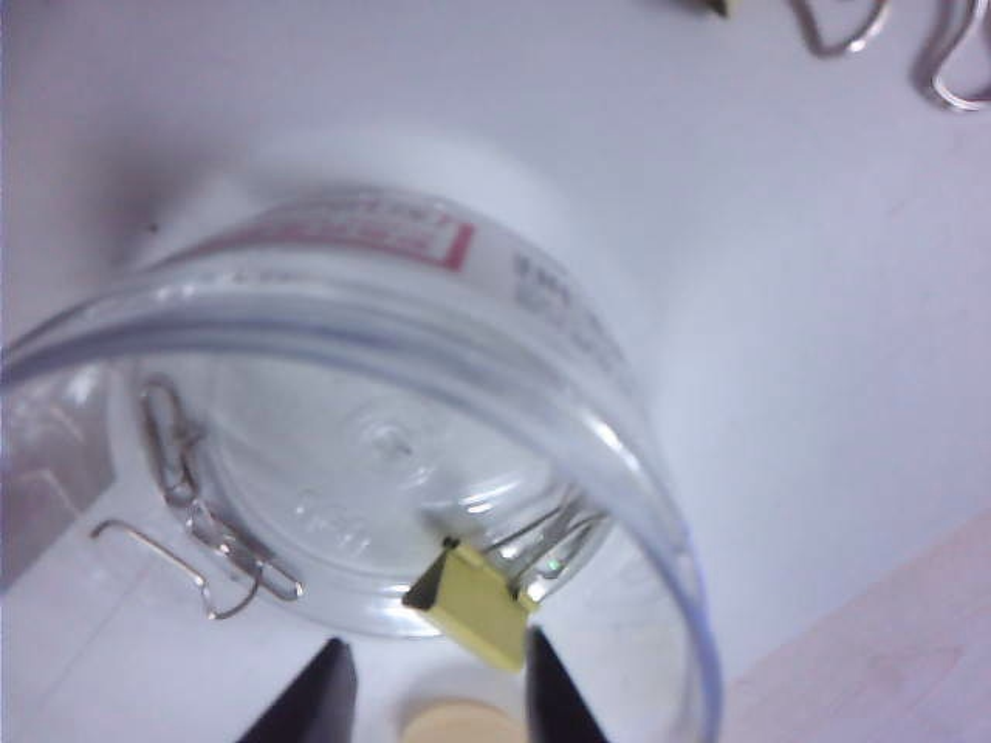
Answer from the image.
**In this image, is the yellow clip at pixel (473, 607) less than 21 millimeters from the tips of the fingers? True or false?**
False

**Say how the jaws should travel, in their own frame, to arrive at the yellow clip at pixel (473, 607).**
Right 2 millimeters, down 27 millimeters, forward 33 millimeters

